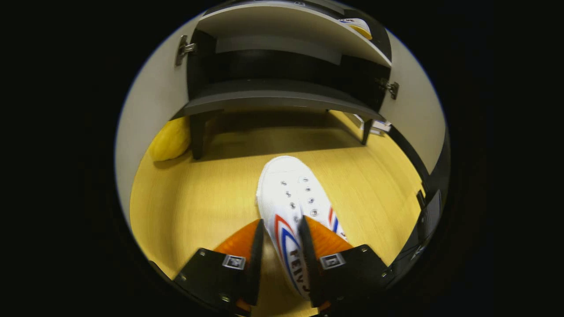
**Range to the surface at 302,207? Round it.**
15 cm

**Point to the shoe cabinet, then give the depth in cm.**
272,95, 17 cm

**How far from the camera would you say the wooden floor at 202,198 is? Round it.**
17 cm

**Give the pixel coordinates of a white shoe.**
286,193

